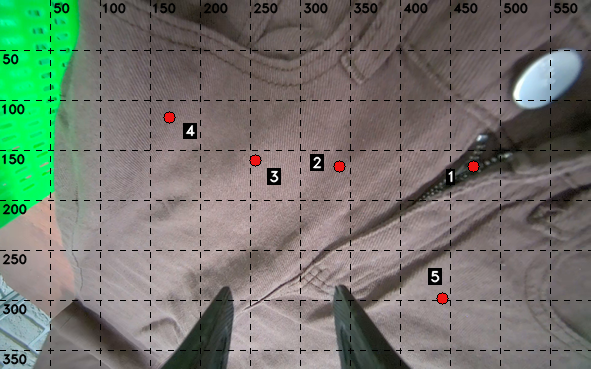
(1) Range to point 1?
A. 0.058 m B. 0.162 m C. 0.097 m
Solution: C
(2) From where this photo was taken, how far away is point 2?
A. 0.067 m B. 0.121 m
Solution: B
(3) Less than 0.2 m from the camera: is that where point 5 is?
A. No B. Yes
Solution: B
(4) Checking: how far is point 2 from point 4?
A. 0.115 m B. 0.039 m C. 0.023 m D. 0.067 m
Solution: A
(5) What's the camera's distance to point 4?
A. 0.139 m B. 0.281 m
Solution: A
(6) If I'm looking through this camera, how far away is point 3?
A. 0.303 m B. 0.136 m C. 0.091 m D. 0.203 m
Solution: B
